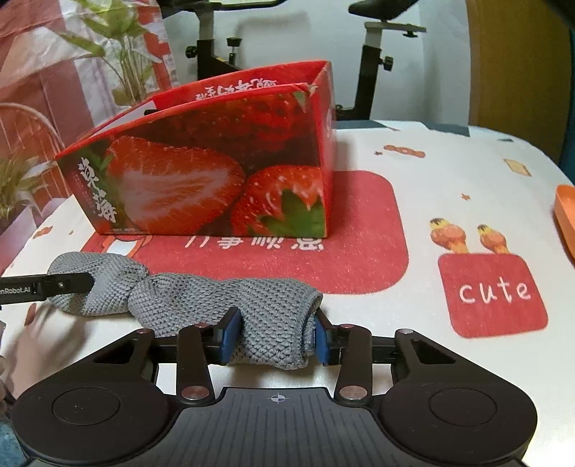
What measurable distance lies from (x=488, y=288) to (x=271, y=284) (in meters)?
0.162

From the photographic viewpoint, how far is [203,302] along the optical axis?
14.8 centimetres

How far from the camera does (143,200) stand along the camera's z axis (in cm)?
24.1

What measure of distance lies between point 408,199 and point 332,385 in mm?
197

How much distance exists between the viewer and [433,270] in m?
0.178

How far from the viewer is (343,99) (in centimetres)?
100.4

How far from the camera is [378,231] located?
220 mm

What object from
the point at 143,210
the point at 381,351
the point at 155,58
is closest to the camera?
the point at 381,351

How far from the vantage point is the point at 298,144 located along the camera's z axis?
0.169 meters

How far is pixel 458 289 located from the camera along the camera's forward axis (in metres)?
0.160

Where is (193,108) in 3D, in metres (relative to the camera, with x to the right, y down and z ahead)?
(-0.058, -0.101, 0.164)

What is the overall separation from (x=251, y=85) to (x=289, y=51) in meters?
0.846

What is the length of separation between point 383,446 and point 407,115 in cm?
127.1

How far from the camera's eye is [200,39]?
0.719 metres

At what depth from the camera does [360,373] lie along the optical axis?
0.065 metres

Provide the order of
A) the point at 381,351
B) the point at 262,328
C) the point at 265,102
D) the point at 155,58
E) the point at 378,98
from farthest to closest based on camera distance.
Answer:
the point at 378,98, the point at 155,58, the point at 265,102, the point at 262,328, the point at 381,351

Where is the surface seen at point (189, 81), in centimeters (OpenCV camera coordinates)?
(-34.6, -68.4, 88.4)

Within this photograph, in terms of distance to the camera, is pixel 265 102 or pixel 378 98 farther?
pixel 378 98

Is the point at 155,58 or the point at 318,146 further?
the point at 155,58

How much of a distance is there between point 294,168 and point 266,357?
127mm

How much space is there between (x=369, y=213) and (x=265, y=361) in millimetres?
174

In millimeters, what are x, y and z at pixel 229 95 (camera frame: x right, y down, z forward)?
(-30, -104, 154)

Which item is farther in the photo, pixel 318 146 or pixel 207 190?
pixel 207 190
